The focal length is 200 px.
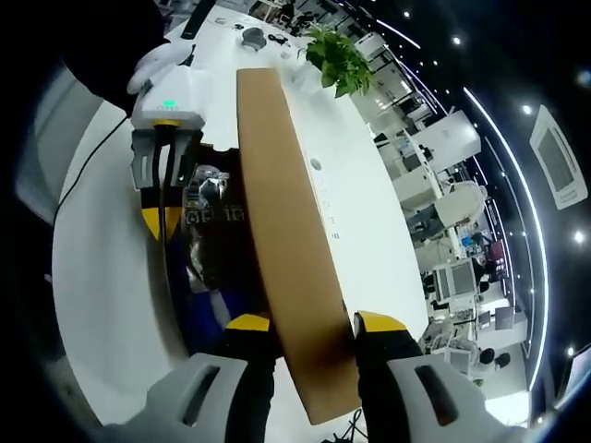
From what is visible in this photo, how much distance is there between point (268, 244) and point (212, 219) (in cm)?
16.4

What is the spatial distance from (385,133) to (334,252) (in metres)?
4.887

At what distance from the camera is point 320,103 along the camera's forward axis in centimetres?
73.9

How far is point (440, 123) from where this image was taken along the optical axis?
4.225 meters

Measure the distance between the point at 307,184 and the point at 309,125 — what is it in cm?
57.0

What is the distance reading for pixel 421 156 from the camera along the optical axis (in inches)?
112.82

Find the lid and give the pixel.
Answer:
(286, 259)

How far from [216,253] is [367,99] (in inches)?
237.06

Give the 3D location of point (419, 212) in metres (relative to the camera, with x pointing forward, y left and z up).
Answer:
(2.480, -1.563, 0.184)

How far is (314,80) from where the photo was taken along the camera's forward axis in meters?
0.618

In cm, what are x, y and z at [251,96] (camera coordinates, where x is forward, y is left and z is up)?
(12.6, 4.8, 10.4)

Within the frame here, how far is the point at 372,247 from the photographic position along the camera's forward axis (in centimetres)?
58.1

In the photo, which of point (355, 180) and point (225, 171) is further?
point (355, 180)

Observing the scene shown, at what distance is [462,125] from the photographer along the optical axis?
148.42 inches

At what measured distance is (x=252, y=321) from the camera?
0.294 feet

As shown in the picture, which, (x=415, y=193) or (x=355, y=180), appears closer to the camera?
(x=355, y=180)

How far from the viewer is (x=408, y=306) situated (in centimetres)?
64.0

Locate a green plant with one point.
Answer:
(337, 55)

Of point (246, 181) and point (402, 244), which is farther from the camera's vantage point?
point (402, 244)
